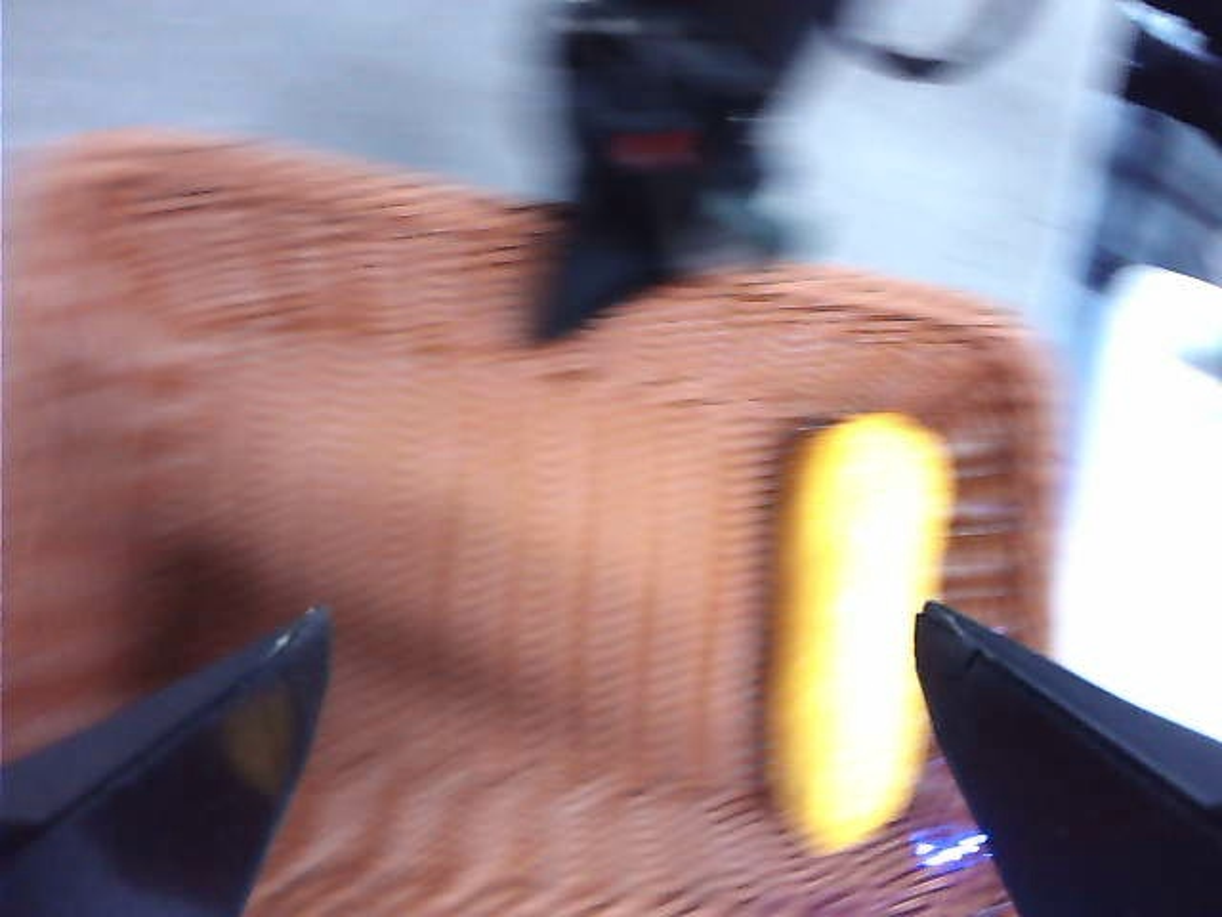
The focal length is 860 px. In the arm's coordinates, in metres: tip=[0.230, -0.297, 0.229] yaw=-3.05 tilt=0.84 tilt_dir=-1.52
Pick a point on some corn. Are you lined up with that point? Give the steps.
Corn: at (860, 633)
Spot straight below the gripper: (606, 784)
Error right in the picture ≈ 0.085 m
Error up in the picture ≈ 0.044 m
Picture right, in the arm's axes = (cos(yaw), sin(yaw)) = (cos(-3.05), sin(-3.05)) = (-0.996, -0.091)
Picture up, in the arm's axes = (-sin(yaw), cos(yaw)) = (0.091, -0.996)
Move = error right · picture right + error up · picture up = 0.085 · (-0.996, -0.091) + 0.044 · (0.091, -0.996) = (-0.081, -0.052) m
Target = tip + move = (0.230, -0.297) + (-0.081, -0.052) = (0.149, -0.349) m
Distance to move = √((-0.081)² + (-0.052)²) = 0.096 m
Lined up (within 0.02 m)? 0.096 ≥ 0.02, so no
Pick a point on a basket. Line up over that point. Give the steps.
Basket: at (442, 537)
Spot straight below the gripper: (606, 784)
Error right in the picture ≈ -0.056 m
Error up in the picture ≈ 0.075 m
Picture right, in the arm's axes = (cos(yaw), sin(yaw)) = (cos(-3.05), sin(-3.05)) = (-0.996, -0.091)
Picture up, in the arm's axes = (-sin(yaw), cos(yaw)) = (0.091, -0.996)
Move = error right · picture right + error up · picture up = -0.056 · (-0.996, -0.091) + 0.075 · (0.091, -0.996) = (0.063, -0.070) m
Target = tip + move = (0.230, -0.297) + (0.063, -0.070) = (0.293, -0.367) m
Distance to move = √(0.063² + (-0.070)²) = 0.094 m
Lined up to begin with (within 0.02 m)? 0.094 ≥ 0.02, so no
